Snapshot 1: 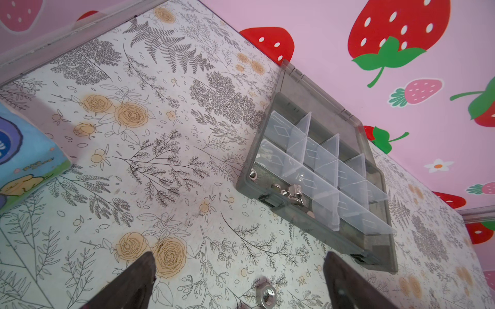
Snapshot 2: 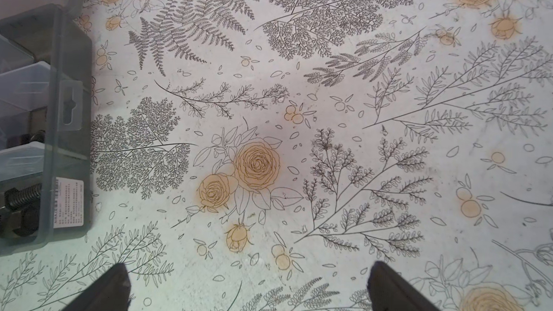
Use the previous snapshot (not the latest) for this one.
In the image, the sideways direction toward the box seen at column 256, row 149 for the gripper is right.
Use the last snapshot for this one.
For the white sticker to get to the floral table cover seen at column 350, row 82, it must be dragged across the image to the right.
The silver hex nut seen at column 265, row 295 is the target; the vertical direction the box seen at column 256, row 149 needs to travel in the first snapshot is down.
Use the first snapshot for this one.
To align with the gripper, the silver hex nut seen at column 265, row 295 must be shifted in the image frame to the left.
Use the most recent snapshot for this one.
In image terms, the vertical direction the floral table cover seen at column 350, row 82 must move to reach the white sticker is down.
